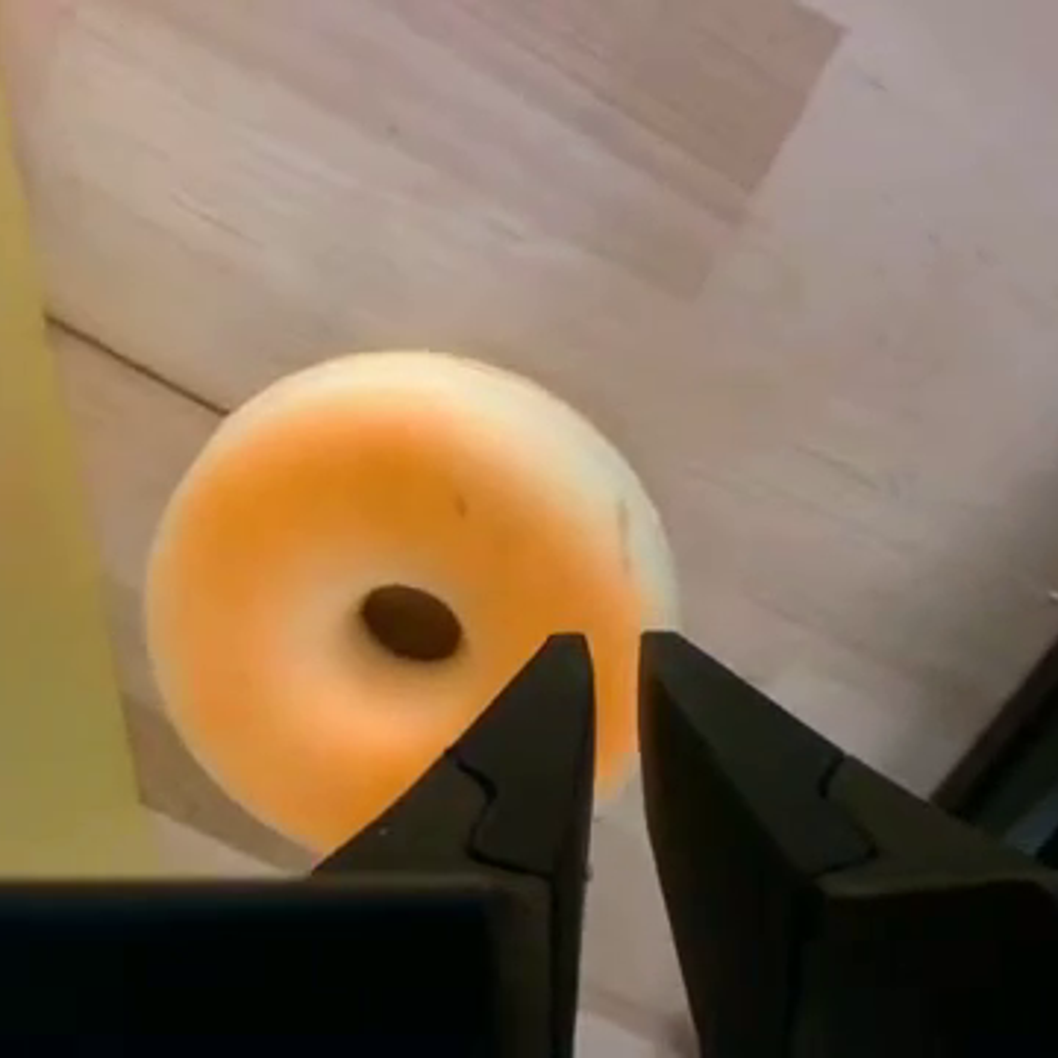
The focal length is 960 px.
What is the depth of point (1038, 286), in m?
0.142
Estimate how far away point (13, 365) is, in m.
0.147
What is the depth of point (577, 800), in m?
0.075
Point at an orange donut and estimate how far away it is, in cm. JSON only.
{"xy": [374, 601], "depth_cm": 15.0}
